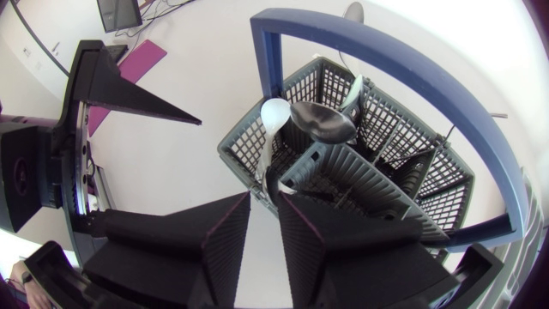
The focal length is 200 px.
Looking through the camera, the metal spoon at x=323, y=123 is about 10 cm away.
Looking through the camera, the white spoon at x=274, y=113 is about 18 cm away.
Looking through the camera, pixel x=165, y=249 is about 4 cm away.
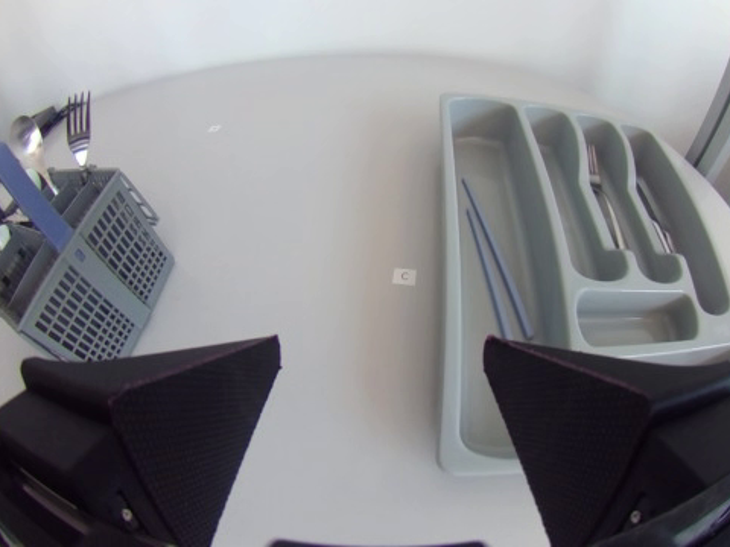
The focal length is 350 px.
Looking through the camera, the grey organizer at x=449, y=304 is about 21 cm away.
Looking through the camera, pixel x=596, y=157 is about 33 cm away.
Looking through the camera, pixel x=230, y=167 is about 39 cm away.
